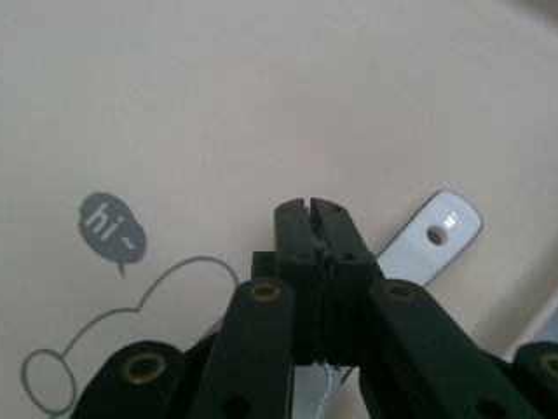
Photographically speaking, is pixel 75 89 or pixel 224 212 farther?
pixel 75 89

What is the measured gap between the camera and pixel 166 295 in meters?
0.124

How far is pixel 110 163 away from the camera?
0.143m

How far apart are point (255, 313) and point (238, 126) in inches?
3.72

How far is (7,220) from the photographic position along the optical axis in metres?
0.138

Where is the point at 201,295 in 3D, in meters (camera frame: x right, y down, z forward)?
(-0.025, 0.028, 0.123)

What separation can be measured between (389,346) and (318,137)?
0.093 meters

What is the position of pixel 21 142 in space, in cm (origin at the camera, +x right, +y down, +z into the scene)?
(-10.3, -2.7, 15.0)

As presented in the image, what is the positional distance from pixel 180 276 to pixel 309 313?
6.2 cm

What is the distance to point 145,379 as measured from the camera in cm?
5.2

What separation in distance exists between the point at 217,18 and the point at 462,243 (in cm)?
13.4

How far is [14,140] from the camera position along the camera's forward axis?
0.493 ft

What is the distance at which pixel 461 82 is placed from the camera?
14.4 cm

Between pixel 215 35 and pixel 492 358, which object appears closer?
pixel 492 358

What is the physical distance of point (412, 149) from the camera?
0.136 m

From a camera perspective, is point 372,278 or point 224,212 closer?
point 372,278

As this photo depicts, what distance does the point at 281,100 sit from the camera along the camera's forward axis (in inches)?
5.79

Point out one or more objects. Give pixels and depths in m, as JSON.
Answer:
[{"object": "white spoon", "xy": [433, 238], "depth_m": 0.120}]
